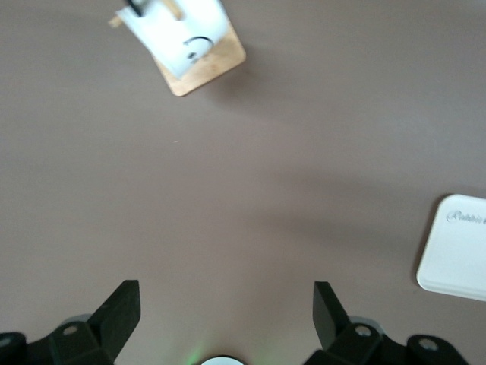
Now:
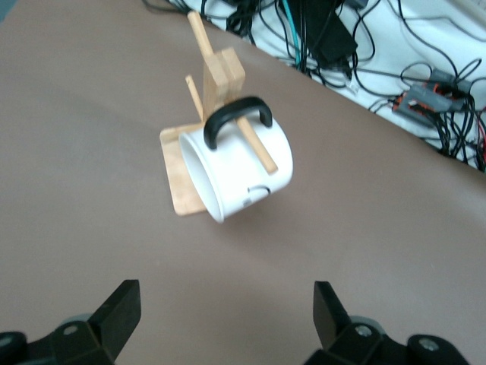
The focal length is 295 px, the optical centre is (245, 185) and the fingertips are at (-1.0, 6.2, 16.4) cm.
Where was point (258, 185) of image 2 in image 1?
[192, 37]
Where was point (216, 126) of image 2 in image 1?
out of view
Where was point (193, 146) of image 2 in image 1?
[126, 19]
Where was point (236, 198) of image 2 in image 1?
[179, 55]
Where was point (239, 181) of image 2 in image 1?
[173, 38]
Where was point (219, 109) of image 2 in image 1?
out of view
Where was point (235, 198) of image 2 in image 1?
[178, 55]
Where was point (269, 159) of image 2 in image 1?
[173, 5]
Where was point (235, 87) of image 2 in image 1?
out of view
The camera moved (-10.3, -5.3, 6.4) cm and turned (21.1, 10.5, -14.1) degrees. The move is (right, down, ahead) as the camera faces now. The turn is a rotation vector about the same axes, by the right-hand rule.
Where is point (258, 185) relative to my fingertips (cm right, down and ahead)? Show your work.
In image 1: (192, 37)
Lens distortion: small
Corrected for the turn = (192, 37) rotated by (-21.1, -10.5, 14.1) degrees = (166, 139)
Shift in x = 166 - 258 = -92 px
Pixels from centre = 166 - 245 = -79 px
Depth = (focal length * move right - pixels from centre * move ahead) / shift = (295 * (-10.3) - (-79) * 6.4) / (-92) = (-3038.5 - (-505.6)) / (-92) = -2532.9 / (-92) = 27.5 cm
Right of the camera = (x - centre x) * depth / focal length = (258 - 245) * 27.5 / 295 = 1.2 cm
Down from the camera = (y - centre y) * depth / focal length = (185 - 185) * 27.5 / 295 = 0.0 cm
Offset = (right, down, depth) - fingertips = (1.2, 0.0, 27.5) - (-1.0, 6.2, 16.4) = (2.2, -6.2, 11.1) cm
Is that point where the fingertips would close? no
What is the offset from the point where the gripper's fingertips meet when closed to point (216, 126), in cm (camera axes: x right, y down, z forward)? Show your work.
In image 1: out of view, so can't triangulate
Depth ≈ 23.6 cm
Right of the camera = (x - centre x) * depth / focal length = (216 - 245) * 23.6 / 295 = -2.3 cm
Down from the camera = (y - centre y) * depth / focal length = (126 - 185) * 23.6 / 295 = -4.7 cm
Offset = (right, down, depth) - fingertips = (-2.3, -4.7, 23.6) - (-1.0, 6.2, 16.4) = (-1.3, -10.9, 7.2) cm
Is that point where the fingertips would close? no
